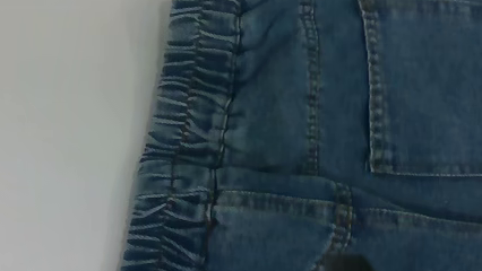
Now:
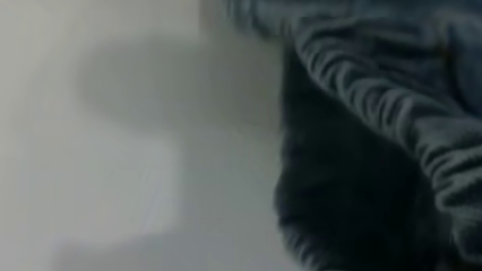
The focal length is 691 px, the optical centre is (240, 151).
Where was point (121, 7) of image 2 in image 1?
[55, 139]
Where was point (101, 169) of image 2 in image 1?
[30, 241]
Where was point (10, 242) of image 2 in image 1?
out of view
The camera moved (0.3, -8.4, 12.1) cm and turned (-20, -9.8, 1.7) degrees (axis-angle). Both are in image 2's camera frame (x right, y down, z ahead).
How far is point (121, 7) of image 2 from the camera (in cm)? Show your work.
Match in image 1: (55, 139)
Lens distortion: small
With the camera's turn undone = (55, 139) rotated by (20, 9.8, -1.7) degrees = (166, -106)
Disparity in y = -106 - 7 = -113 px
Pixels from centre = -106 - 151 = -257 px
Depth = (focal length * move down - pixels from centre * move ahead) / disparity = (691 * (-8.4) - (-257) * 12.1) / (-113) = (-5804.4 - (-3109.7)) / (-113) = -2694.7 / (-113) = 23.8 cm
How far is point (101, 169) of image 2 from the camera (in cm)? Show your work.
Match in image 1: (30, 241)
Lens distortion: small
With the camera's turn undone = (30, 241) rotated by (20, 9.8, -1.7) degrees = (152, 2)
Disparity in y = 2 - 169 = -167 px
Pixels from centre = 2 - 151 = -149 px
Depth = (focal length * move down - pixels from centre * move ahead) / disparity = (691 * (-8.4) - (-149) * 12.1) / (-167) = (-5804.4 - (-1802.9)) / (-167) = -4001.5 / (-167) = 24.0 cm
